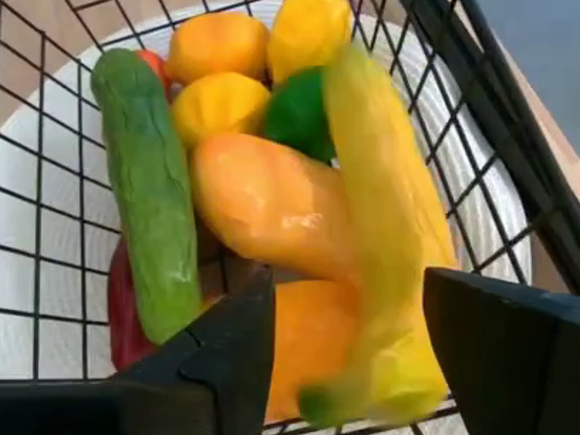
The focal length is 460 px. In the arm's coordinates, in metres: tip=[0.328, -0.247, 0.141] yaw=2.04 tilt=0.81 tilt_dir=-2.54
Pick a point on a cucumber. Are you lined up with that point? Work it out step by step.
Cucumber: at (147, 194)
Going straight down, the gripper lands at: (362, 335)
Gap right in the image ≈ -0.091 m
Gap up in the image ≈ 0.063 m
Image right, in the arm's axes = (cos(yaw), sin(yaw)) = (cos(2.04), sin(2.04)) = (-0.452, 0.892)
Image up, in the arm's axes = (-sin(yaw), cos(yaw)) = (-0.892, -0.452)
Move = gap right × image right + gap up × image up = -0.091 × (-0.452, 0.892) + 0.063 × (-0.892, -0.452) = (-0.015, -0.110) m
Target = tip + move = (0.328, -0.247) + (-0.015, -0.110) = (0.313, -0.357) m
Length of the move = √((-0.015)² + (-0.110)²) = 0.111 m
Lined up (within 0.02 m)? 0.111 ≥ 0.02, so no
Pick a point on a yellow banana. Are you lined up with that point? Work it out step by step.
Yellow banana: at (378, 222)
Going straight down, the gripper lands at: (362, 335)
Gap right in the image ≈ 0.009 m
Gap up in the image ≈ 0.047 m
Image right, in the arm's axes = (cos(yaw), sin(yaw)) = (cos(2.04), sin(2.04)) = (-0.452, 0.892)
Image up, in the arm's axes = (-sin(yaw), cos(yaw)) = (-0.892, -0.452)
Move = gap right × image right + gap up × image up = 0.009 × (-0.452, 0.892) + 0.047 × (-0.892, -0.452) = (-0.046, -0.013) m
Target = tip + move = (0.328, -0.247) + (-0.046, -0.013) = (0.282, -0.260) m
Length of the move = √((-0.046)² + (-0.013)²) = 0.048 m
Lined up (within 0.02 m)? 0.048 ≥ 0.02, so no
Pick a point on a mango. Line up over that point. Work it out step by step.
Mango: at (272, 208)
Going straight down, the gripper lands at: (362, 335)
Gap right in the image ≈ -0.039 m
Gap up in the image ≈ 0.064 m
Image right, in the arm's axes = (cos(yaw), sin(yaw)) = (cos(2.04), sin(2.04)) = (-0.452, 0.892)
Image up, in the arm's axes = (-sin(yaw), cos(yaw)) = (-0.892, -0.452)
Move = gap right × image right + gap up × image up = -0.039 × (-0.452, 0.892) + 0.064 × (-0.892, -0.452) = (-0.039, -0.064) m
Target = tip + move = (0.328, -0.247) + (-0.039, -0.064) = (0.289, -0.311) m
Length of the move = √((-0.039)² + (-0.064)²) = 0.075 m
Lined up before moving (within 0.02 m)? 0.075 ≥ 0.02, so no
